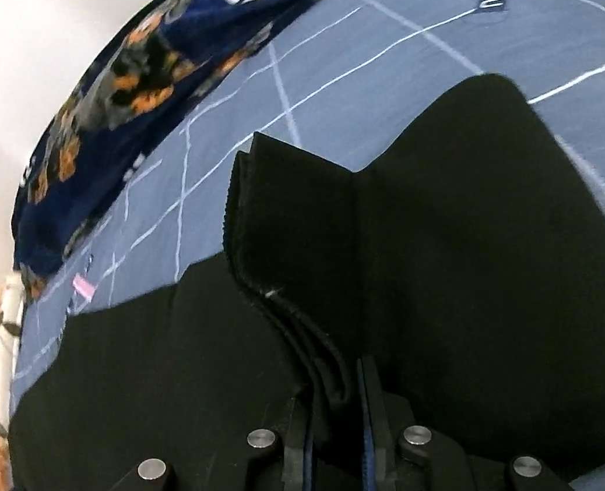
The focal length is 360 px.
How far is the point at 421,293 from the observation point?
0.439ft

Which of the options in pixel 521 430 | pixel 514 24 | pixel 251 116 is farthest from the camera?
pixel 251 116

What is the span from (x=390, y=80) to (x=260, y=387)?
20.9 centimetres

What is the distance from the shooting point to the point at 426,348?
12.1 centimetres

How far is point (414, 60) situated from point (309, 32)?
19.2 cm

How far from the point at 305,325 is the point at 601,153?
5.84 inches

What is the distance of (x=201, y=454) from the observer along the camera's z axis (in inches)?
6.15

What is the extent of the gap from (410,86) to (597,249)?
0.519 ft

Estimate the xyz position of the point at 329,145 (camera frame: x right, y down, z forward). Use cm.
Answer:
(1.6, -6.5, 22.7)

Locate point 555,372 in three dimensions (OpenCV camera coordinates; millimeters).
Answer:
(81, 40, 89)

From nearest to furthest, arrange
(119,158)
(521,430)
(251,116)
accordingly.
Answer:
(521,430), (251,116), (119,158)

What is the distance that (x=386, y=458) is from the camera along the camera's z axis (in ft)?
0.216

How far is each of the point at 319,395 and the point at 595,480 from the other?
0.100m

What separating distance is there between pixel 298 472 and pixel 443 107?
0.594 ft

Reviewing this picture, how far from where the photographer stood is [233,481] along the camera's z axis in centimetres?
5.9

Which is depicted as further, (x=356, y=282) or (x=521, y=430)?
(x=356, y=282)

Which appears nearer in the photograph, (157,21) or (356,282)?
(356,282)

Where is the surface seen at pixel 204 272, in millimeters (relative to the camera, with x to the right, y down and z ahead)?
(-64, 17, 226)

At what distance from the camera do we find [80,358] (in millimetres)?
288

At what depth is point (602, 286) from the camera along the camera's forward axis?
0.091 m

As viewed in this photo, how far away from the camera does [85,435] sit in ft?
0.764

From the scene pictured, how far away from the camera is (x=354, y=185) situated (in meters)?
0.178

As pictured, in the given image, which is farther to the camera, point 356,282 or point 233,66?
point 233,66
